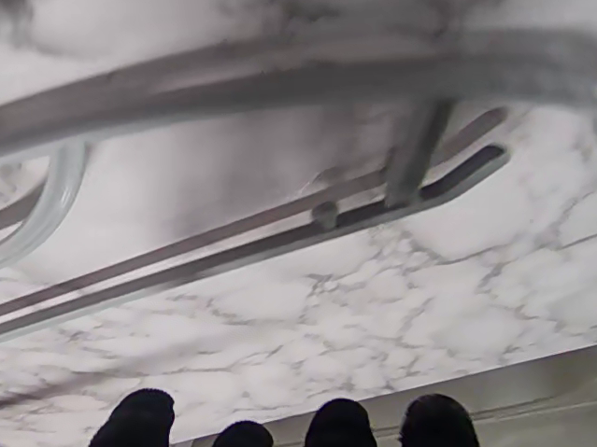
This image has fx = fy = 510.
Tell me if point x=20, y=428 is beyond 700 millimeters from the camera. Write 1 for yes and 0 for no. 0
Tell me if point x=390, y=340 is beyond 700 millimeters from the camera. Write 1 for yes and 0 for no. 0
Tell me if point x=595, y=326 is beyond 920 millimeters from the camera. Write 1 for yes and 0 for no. 0
